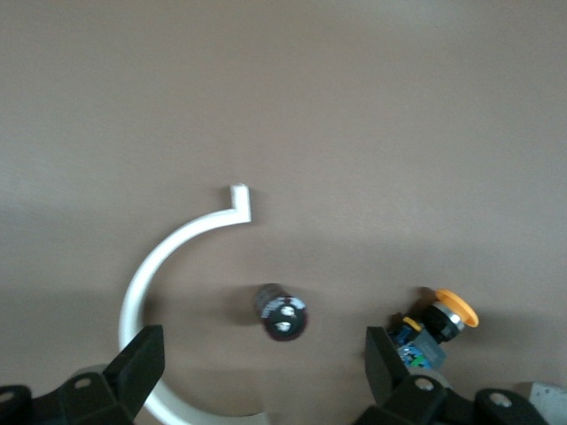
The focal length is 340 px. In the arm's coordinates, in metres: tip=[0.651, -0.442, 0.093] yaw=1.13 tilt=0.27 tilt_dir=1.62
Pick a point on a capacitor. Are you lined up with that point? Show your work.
Capacitor: pixel (283, 312)
Spot straight below the gripper: (243, 304)
Offset right in the image ≈ 0.020 m
Offset up in the image ≈ 0.003 m
Image right, in the arm's axes = (cos(yaw), sin(yaw)) = (cos(1.13), sin(1.13)) = (0.427, 0.904)
Image up, in the arm's axes = (-sin(yaw), cos(yaw)) = (-0.904, 0.427)
Move = offset right × image right + offset up × image up = 0.020 × (0.427, 0.904) + 0.003 × (-0.904, 0.427) = (0.006, 0.019) m
Goal = tip + move = (0.651, -0.442) + (0.006, 0.019) = (0.657, -0.423) m
Distance to move = √(0.006² + 0.019²) = 0.01992 m
Lined up (within 0.02 m)? 0.01992 < 0.02, so yes
